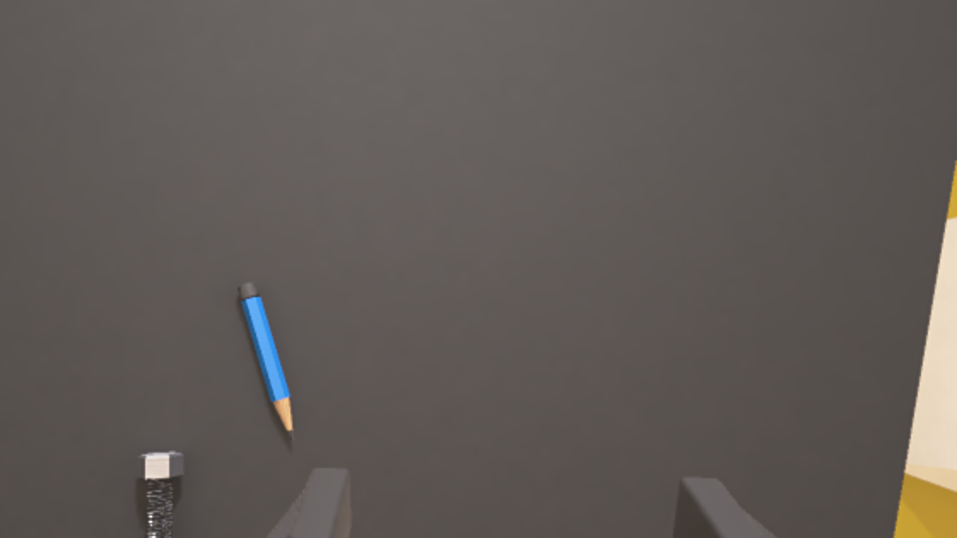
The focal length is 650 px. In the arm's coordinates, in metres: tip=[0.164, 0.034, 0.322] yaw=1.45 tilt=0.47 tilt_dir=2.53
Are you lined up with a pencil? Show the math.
Pencil: at (267, 352)
Going straight down, the gripper lands at: (366, 434)
Gap right in the image ~ -0.054 m
Gap up in the image ~ 0.042 m
Image right, in the arm's axes = (cos(yaw), sin(yaw)) = (cos(1.45), sin(1.45)) = (0.121, 0.993)
Image up, in the arm's axes = (-sin(yaw), cos(yaw)) = (-0.993, 0.121)
Move = gap right * image right + gap up * image up = -0.054 * (0.121, 0.993) + 0.042 * (-0.993, 0.121) = (-0.048, -0.049) m
New position = tip + move = (0.164, 0.034) + (-0.048, -0.049) = (0.116, -0.015) m
Distance to move = sqrt((-0.048)**2 + (-0.049)**2) = 0.069 m
Lined up (within 0.02 m)? 0.069 >= 0.02, so no
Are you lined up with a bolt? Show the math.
Bolt: at (159, 502)
Going straight down, the gripper lands at: (366, 434)
Gap right in the image ~ -0.101 m
Gap up in the image ~ -0.032 m
Image right, in the arm's axes = (cos(yaw), sin(yaw)) = (cos(1.45), sin(1.45)) = (0.121, 0.993)
Image up, in the arm's axes = (-sin(yaw), cos(yaw)) = (-0.993, 0.121)
Move = gap right * image right + gap up * image up = -0.101 * (0.121, 0.993) + (-0.032) * (-0.993, 0.121) = (0.020, -0.104) m
New position = tip + move = (0.164, 0.034) + (0.020, -0.104) = (0.184, -0.070) m
Distance to move = sqrt(0.020**2 + (-0.104)**2) = 0.106 m
Lined up (within 0.02 m)? 0.106 >= 0.02, so no
